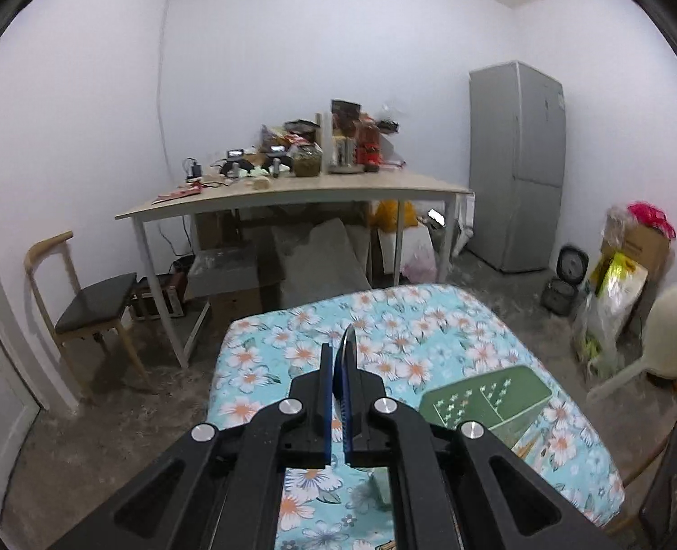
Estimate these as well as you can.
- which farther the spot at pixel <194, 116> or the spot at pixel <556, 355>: the spot at pixel <194, 116>
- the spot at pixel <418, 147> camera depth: 2.012 metres
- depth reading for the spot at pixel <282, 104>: 1.750 metres
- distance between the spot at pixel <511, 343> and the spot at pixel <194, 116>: 2.334 metres
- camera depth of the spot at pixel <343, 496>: 0.246 metres
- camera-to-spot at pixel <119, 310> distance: 0.752 metres
